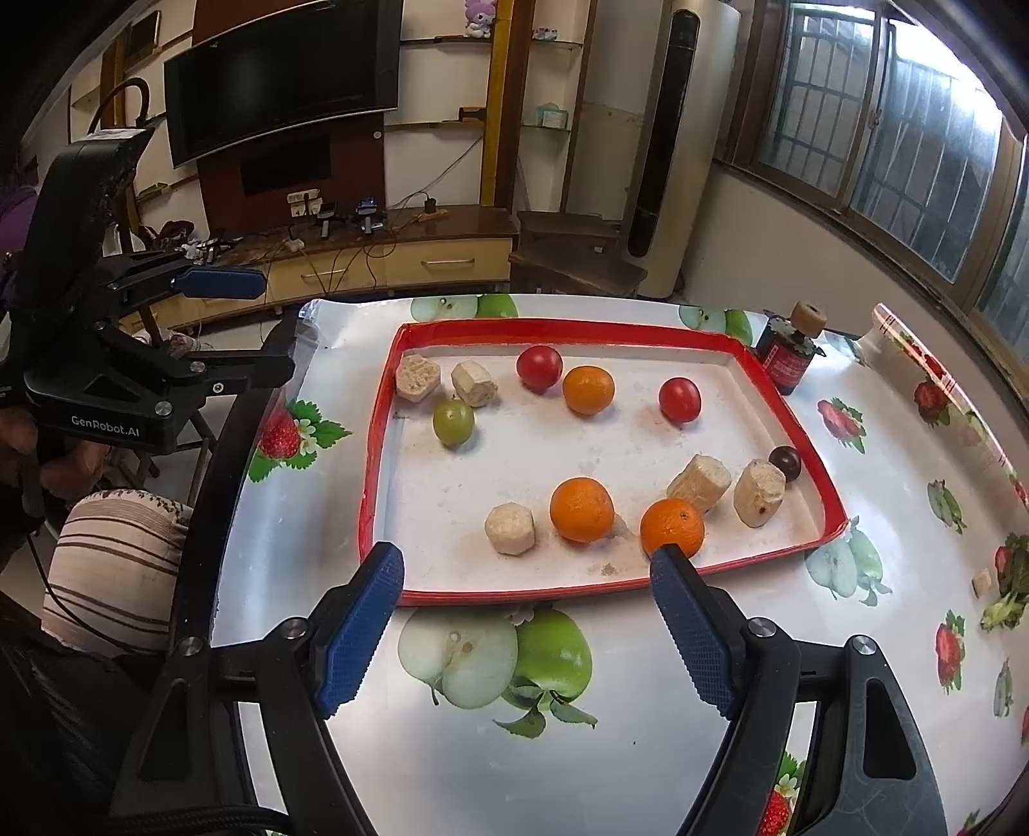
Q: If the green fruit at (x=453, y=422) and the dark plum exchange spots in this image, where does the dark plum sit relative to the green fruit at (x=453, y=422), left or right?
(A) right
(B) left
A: (B) left
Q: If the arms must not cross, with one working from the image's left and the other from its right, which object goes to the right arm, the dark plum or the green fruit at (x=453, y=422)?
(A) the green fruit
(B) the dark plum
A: (B) the dark plum
